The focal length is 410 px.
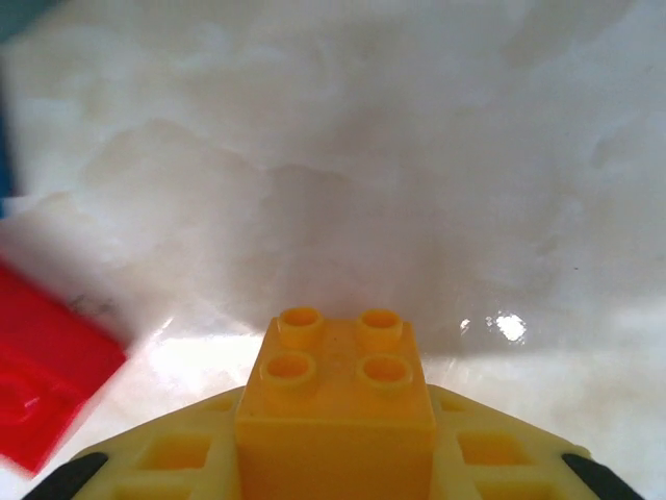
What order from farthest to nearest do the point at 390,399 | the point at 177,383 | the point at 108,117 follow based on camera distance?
the point at 177,383
the point at 108,117
the point at 390,399

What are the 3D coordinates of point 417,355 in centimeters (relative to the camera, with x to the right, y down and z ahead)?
(1.7, 2.0, 8.3)

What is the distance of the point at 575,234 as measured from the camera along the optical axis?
94mm

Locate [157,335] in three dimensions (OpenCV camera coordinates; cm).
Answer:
(-4.8, 2.2, 11.2)

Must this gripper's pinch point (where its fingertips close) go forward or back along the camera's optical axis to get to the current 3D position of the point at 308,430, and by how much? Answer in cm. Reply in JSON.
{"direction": "back", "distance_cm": 2.8}

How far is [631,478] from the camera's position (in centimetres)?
11.5

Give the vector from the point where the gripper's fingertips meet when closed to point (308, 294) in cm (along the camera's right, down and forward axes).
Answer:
(-0.7, -2.5, 1.1)

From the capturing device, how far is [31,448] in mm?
99

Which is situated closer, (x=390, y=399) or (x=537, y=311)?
(x=390, y=399)

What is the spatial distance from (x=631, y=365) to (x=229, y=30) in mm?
125

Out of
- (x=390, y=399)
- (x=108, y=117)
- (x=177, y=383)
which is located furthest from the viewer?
(x=177, y=383)

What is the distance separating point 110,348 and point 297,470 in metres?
0.069

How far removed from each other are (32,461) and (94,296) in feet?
0.138

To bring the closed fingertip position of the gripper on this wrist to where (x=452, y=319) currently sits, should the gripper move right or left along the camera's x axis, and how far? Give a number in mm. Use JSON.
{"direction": "right", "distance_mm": 29}

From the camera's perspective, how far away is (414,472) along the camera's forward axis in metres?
0.060

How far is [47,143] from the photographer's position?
3.83 inches

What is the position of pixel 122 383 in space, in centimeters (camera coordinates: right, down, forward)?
(-6.2, 3.8, 11.9)

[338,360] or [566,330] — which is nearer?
[338,360]

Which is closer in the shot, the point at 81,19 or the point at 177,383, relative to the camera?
the point at 81,19

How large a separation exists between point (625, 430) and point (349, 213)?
9.6 cm

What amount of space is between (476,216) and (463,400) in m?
0.041

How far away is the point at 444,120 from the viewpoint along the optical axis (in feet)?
0.291

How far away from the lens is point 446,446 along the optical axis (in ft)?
0.217

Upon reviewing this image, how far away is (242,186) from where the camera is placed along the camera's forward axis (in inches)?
3.82

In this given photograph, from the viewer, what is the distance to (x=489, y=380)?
0.108 m

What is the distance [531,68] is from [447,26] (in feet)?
0.063

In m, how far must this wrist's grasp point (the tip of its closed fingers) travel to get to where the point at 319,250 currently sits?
0.037
